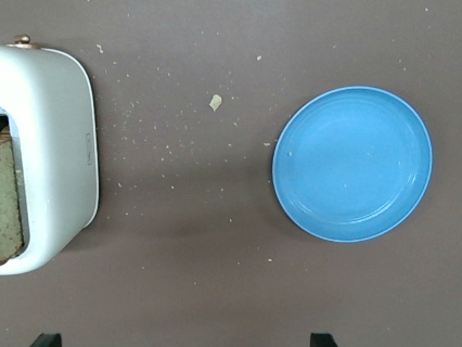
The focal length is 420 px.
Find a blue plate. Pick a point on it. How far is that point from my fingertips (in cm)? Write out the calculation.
Where the fingertips would meet: pixel (187, 342), depth ≈ 16.4 cm
Blue plate: pixel (354, 152), depth ≈ 53.6 cm
Forward = object depth - fingertip depth = 53.6 - 16.4 = 37.2 cm
Right of the fingertips ≈ 18.9 cm
Down from the fingertips ≈ -10.2 cm
Total distance = √(forward² + right² + down²) = √(37.2² + 18.9² + (-10.2)²) = 43.0 cm
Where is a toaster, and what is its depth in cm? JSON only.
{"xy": [21, 87], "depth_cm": 37.3}
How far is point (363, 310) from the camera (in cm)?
59.7
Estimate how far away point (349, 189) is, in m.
0.548
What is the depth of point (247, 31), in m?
0.506
